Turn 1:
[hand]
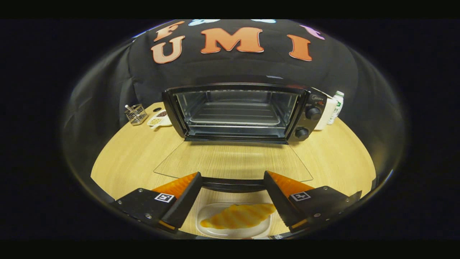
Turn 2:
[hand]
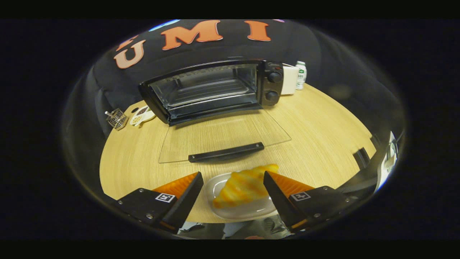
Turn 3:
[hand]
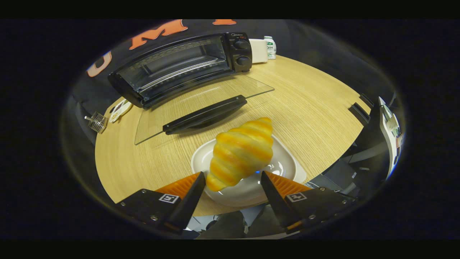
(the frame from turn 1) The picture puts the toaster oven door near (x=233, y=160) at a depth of 0.312 m.
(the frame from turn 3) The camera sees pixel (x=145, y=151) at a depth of 0.215 m.
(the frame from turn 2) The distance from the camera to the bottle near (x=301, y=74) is 0.405 m.
